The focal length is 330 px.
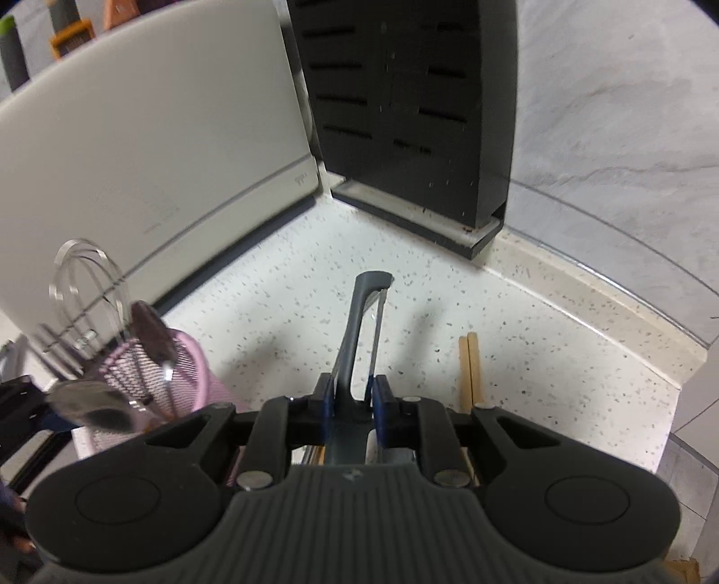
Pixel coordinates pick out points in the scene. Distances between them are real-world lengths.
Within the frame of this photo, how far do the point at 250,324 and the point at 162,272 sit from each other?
0.367 ft

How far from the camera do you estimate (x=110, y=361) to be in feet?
0.518

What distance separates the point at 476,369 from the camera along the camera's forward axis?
22.2 centimetres

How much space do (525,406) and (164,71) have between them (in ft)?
1.248

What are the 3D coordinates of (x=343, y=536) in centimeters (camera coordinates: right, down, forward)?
(-0.2, 3.6, 4.3)

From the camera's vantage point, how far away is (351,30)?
6.74 inches

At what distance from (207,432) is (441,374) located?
18.7cm

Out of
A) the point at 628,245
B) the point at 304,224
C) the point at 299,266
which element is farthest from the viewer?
the point at 304,224

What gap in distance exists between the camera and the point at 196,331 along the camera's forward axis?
0.295 meters

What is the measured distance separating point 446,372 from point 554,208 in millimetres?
146

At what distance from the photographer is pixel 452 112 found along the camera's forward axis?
0.558 feet

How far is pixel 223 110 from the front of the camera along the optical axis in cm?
25.9

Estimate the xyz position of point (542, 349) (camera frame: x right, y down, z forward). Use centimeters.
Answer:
(14.2, 3.7, 22.6)

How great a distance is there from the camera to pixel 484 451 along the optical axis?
0.073 metres

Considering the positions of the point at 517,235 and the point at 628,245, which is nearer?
the point at 628,245

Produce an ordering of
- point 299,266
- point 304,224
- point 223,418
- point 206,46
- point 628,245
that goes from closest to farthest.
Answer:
point 223,418 < point 628,245 < point 206,46 < point 299,266 < point 304,224

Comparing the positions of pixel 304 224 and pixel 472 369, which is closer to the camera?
pixel 472 369

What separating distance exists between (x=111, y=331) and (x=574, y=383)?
1.372ft

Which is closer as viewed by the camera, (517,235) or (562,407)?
(562,407)

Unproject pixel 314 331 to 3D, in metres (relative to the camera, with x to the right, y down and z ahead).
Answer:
(-0.033, 0.025, 0.273)

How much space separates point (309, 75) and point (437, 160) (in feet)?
0.426

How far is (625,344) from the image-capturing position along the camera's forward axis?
0.673ft

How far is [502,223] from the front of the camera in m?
0.255
